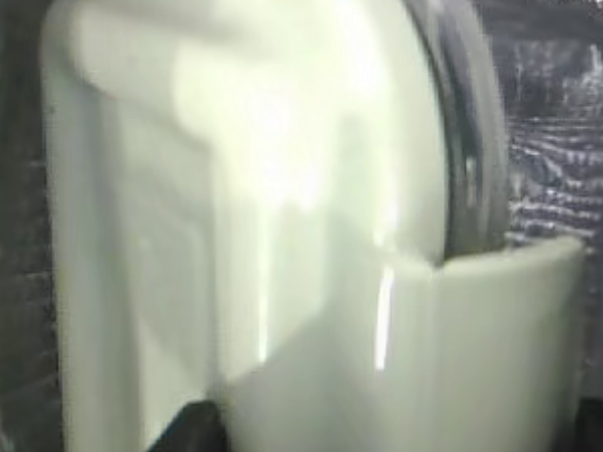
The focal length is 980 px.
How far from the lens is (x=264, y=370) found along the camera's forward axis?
9.8cm

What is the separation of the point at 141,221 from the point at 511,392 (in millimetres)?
56

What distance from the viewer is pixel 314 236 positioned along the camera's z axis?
0.092 meters

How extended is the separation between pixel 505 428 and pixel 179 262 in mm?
45

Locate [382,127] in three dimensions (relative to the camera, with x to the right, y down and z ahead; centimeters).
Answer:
(0.7, -0.9, 8.6)

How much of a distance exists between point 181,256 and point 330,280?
0.098ft

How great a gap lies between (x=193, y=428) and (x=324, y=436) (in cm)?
1.8

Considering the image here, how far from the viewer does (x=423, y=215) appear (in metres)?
0.085

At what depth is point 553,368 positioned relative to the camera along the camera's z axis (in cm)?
9.1

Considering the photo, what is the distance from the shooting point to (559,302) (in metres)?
0.089

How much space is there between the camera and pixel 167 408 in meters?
0.128

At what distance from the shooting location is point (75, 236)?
0.471ft

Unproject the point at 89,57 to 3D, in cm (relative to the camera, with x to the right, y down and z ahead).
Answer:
(-2.6, -2.1, 12.6)

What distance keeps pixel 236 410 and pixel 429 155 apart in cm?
3.6

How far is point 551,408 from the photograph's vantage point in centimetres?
9.3

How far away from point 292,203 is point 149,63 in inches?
1.14

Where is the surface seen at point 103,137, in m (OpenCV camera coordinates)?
(-0.025, -0.011, 0.132)

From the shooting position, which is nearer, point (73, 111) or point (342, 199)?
point (342, 199)

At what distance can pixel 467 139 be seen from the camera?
91 mm
